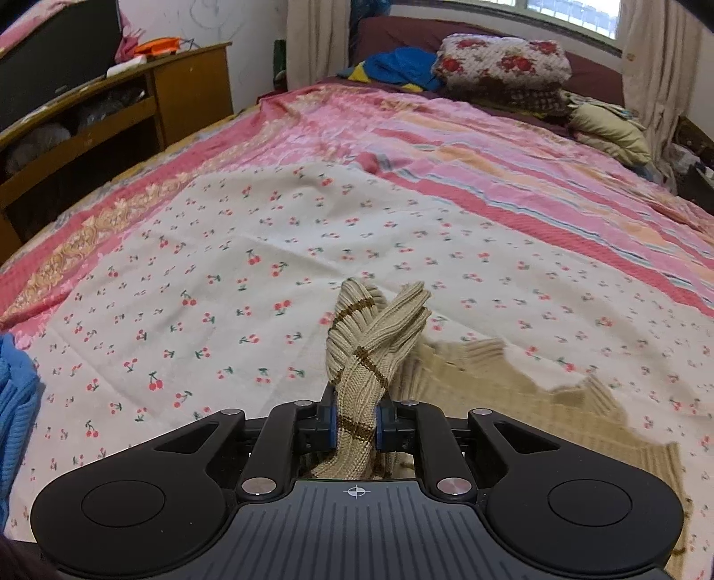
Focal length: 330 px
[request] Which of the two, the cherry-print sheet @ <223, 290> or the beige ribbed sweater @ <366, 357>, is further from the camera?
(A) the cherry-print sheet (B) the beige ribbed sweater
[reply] (A) the cherry-print sheet
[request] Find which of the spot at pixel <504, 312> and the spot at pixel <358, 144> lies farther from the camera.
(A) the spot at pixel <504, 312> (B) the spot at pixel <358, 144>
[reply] (B) the spot at pixel <358, 144>
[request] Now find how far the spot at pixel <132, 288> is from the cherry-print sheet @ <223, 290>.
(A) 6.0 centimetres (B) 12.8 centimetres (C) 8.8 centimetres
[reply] (B) 12.8 centimetres
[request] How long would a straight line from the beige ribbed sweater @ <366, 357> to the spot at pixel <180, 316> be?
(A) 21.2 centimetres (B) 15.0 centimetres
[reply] (A) 21.2 centimetres
